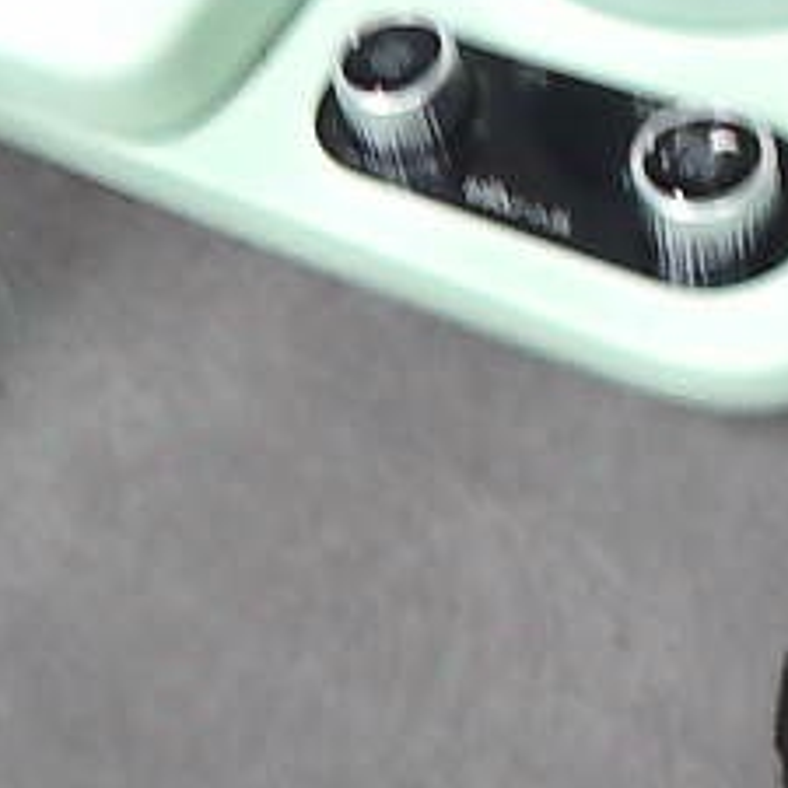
Q1. Keeping the camera still, which direction would the knob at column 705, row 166 have to move to be centred left-to-right in the image? Pick left or right.
1) left 2) right
A1. 1)

Q2. Does the knob have a width below 10 mm?
1) Yes 2) No
A2. 2)

